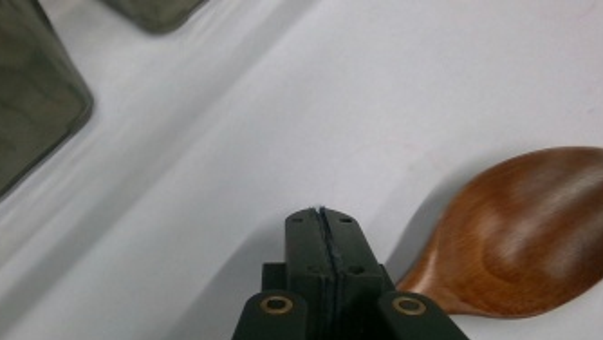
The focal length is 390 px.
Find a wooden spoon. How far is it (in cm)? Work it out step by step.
Location: (542, 223)
Edge pixels: (471, 183), (580, 291)
Size in the image = √((580 - 471)² + (291 - 183)²) = 153 px
Real size ≈ 4.2 cm
Distance = focal length · real size / size in the image = 390 · 4.2 / 153 = 10.7 cm
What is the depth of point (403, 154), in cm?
13.2
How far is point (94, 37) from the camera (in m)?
0.139
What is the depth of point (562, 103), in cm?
14.3
